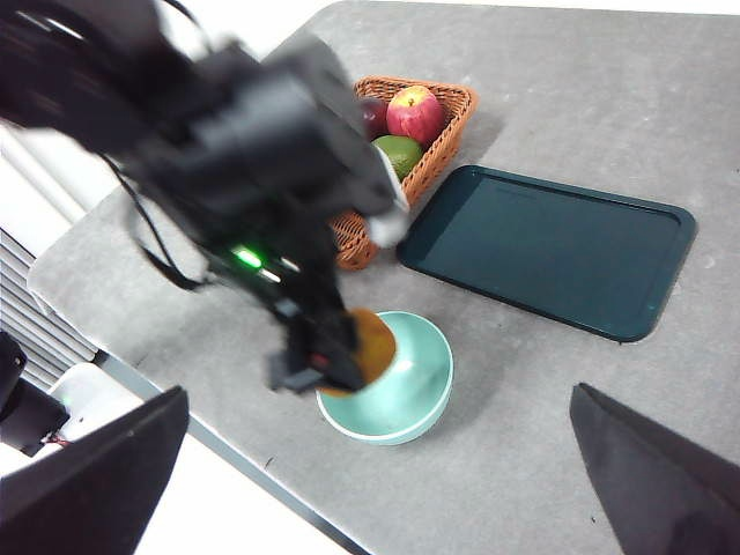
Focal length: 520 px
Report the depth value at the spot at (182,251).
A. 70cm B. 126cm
A
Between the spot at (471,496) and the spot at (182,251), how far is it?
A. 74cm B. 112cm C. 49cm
C
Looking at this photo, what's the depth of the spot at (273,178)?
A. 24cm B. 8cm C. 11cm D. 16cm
A
